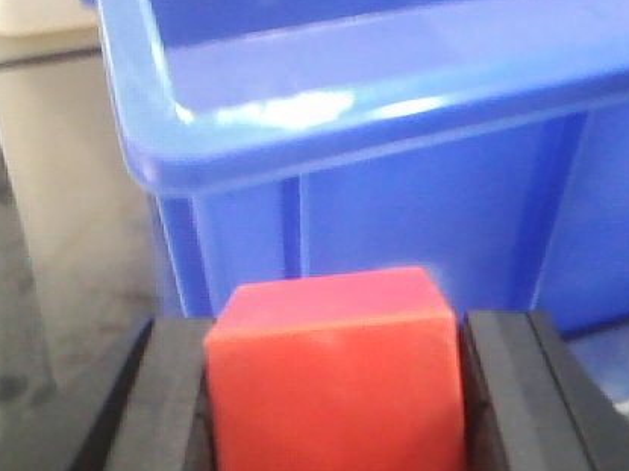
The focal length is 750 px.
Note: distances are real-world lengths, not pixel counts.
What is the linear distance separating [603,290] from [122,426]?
285 millimetres

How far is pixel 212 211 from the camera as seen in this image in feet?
0.776

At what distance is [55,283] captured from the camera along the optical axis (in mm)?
389

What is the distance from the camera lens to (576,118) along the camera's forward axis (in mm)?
249

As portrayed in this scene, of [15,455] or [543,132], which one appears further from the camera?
[543,132]

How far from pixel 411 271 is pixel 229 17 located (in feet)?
1.455

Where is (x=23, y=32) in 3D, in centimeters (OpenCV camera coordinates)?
(-21.7, -15.2, 55.8)

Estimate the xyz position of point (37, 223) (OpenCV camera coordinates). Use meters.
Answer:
(-0.153, -0.007, 0.420)

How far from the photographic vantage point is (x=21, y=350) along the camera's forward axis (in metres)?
0.360

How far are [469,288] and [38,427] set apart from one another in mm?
235

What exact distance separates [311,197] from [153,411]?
0.149 m

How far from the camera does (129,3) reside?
260mm

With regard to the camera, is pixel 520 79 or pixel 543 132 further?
pixel 543 132

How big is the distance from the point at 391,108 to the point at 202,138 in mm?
56

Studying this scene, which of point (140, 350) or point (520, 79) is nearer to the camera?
point (140, 350)

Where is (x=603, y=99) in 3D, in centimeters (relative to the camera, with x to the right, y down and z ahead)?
(9.3, -4.4, 23.7)

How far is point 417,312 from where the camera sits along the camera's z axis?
0.102 metres

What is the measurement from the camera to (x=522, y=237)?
29.1 cm

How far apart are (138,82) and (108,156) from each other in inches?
9.96

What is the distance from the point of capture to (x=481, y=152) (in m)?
0.251

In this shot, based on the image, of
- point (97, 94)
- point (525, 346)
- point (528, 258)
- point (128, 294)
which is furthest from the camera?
point (97, 94)

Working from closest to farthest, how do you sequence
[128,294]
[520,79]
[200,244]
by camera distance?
[520,79] → [200,244] → [128,294]

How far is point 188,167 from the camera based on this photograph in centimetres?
20.0
